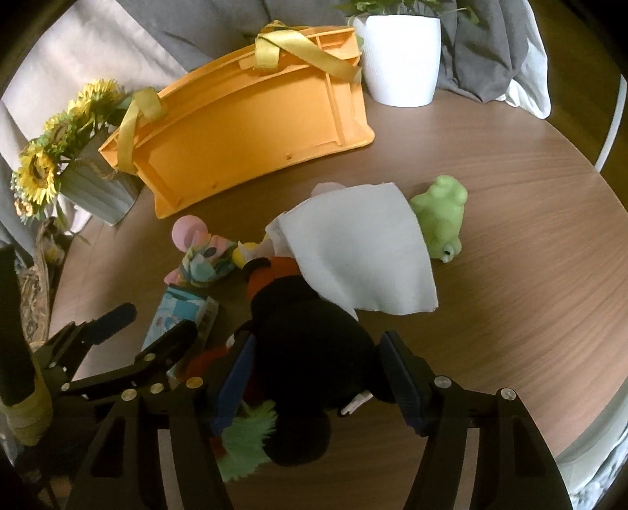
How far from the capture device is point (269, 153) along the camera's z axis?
240 mm

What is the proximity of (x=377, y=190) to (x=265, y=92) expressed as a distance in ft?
0.496

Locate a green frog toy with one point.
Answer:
(443,216)

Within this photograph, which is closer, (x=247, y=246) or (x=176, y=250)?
(x=247, y=246)

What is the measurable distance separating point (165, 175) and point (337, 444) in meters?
0.305

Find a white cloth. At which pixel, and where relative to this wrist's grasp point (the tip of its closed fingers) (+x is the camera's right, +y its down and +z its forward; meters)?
(361,259), offset (0.021, -0.042, -0.006)

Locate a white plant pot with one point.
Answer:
[400, 55]

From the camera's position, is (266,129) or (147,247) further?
(147,247)

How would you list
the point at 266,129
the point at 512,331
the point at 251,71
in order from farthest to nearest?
the point at 266,129 > the point at 251,71 > the point at 512,331

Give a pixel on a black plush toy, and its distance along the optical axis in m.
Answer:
(314,352), 0.103 m

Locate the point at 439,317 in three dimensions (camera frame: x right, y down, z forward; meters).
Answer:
(0.082, 0.033, 0.148)

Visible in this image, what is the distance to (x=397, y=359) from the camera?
88 millimetres

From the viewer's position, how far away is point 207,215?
24.9 centimetres

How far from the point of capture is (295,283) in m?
0.138

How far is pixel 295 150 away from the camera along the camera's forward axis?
0.799 feet

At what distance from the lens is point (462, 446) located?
0.043 metres

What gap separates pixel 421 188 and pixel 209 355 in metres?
0.217

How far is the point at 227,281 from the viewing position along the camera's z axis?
0.200 metres

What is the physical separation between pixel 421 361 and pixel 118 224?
1.618 ft

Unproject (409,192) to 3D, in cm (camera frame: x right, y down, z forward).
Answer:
(8.5, -7.1, 20.3)

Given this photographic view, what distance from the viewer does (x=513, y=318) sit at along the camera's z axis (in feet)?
0.430
